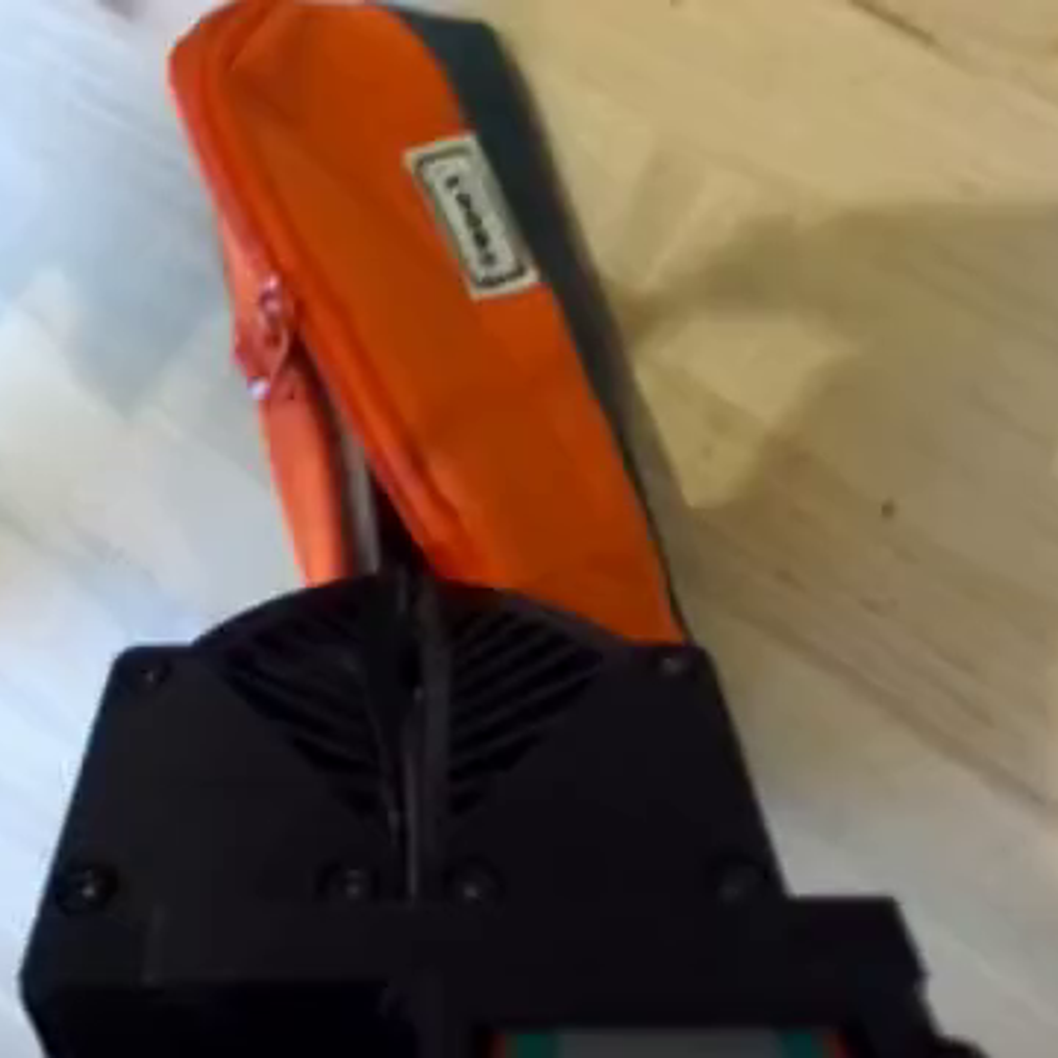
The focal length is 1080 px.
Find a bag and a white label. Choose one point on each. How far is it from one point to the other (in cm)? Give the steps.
Bag: at (418, 310), depth ≈ 22.0 cm
White label: at (451, 166), depth ≈ 23.4 cm
Difference in the image plane ≈ 3.5 cm
Depth difference = 23.4 − 22.0 = 1.4 cm
Total distance = √(difference in the image plane² + depth difference²) = √(3.5² + 1.4²) = 3.8 cm
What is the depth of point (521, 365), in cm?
23.3
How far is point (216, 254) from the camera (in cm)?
31.1
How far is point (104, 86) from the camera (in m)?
0.313
